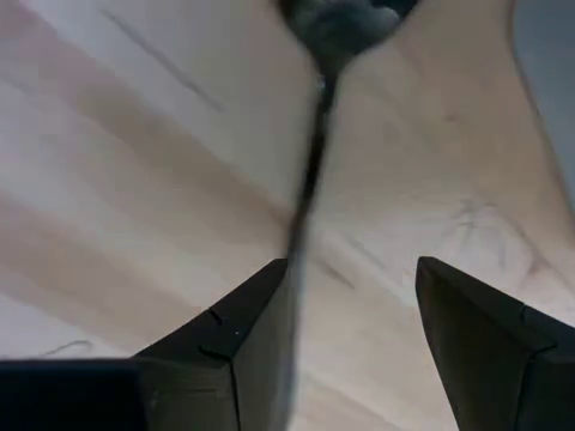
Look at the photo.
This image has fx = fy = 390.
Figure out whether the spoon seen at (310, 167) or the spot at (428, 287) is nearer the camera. the spot at (428, 287)
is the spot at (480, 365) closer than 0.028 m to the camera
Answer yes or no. no
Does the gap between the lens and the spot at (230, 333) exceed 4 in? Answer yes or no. no
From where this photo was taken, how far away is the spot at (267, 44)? about 106 mm
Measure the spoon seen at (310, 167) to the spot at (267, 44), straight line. about 36 mm
